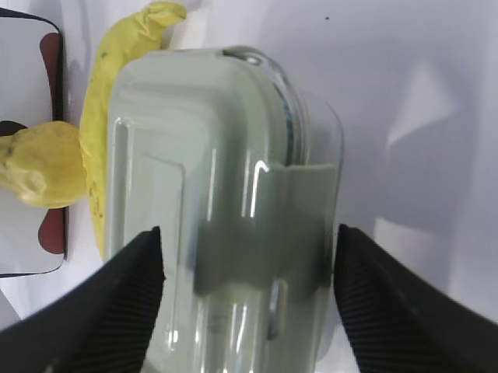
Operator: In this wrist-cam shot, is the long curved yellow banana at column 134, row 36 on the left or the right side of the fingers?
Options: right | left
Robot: left
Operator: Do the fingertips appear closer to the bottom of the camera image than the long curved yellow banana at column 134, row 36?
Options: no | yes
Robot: yes
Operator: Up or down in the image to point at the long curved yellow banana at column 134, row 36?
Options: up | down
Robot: up
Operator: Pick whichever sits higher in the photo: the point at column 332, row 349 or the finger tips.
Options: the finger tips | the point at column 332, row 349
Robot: the finger tips
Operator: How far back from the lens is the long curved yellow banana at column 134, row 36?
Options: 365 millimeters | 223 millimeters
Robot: 223 millimeters
